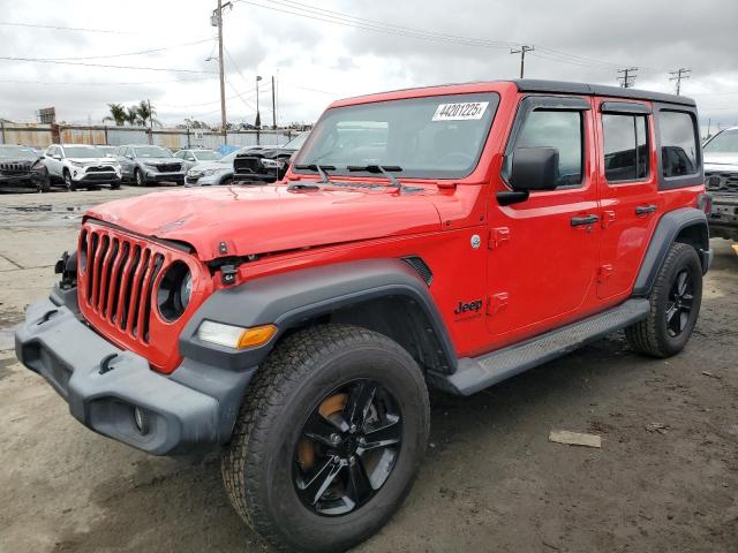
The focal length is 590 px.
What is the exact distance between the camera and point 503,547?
7.86 feet

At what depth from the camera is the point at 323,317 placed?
98.1 inches

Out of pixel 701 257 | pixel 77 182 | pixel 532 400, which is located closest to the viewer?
pixel 532 400

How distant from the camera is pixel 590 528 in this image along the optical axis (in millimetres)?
2518

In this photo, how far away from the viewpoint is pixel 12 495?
272cm

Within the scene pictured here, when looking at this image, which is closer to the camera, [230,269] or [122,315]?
[230,269]

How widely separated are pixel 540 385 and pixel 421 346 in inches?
64.7

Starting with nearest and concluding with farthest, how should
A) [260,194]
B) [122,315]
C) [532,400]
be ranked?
[122,315]
[260,194]
[532,400]

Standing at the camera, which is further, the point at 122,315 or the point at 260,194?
the point at 260,194

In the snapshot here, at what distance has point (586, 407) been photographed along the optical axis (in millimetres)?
3674

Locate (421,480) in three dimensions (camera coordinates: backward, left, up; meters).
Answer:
(-2.84, -0.25, -0.98)

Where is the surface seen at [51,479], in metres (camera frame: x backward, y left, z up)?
(-2.86, 1.53, -0.98)

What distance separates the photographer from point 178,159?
22031mm

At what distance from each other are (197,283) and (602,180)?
254 centimetres

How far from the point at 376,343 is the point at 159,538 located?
1.23 metres

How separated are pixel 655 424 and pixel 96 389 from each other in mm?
3011

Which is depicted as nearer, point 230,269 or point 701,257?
point 230,269

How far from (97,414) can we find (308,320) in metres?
0.83

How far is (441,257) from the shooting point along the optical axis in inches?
104

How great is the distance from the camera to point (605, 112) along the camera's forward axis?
3598 millimetres

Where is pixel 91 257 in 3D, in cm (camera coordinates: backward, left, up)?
(-278, 130, 9)

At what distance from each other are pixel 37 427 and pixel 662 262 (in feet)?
13.3

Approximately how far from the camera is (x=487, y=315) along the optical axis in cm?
288
